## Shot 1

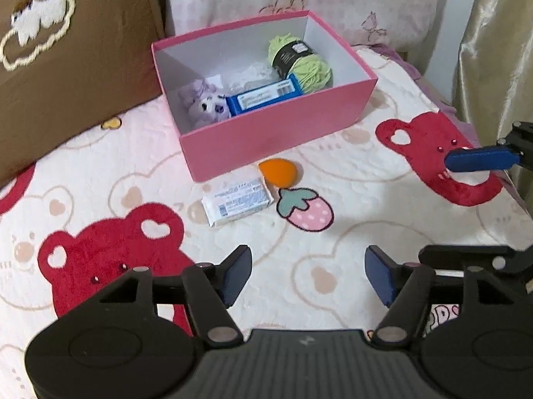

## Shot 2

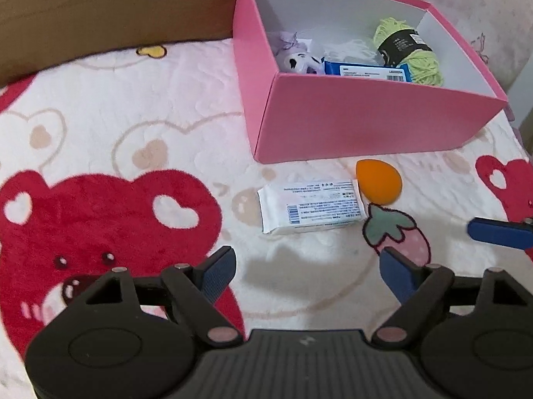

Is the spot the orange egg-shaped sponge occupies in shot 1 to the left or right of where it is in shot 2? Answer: left
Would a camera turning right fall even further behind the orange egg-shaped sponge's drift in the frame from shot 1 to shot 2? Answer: no
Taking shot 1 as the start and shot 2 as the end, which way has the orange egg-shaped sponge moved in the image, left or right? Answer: right
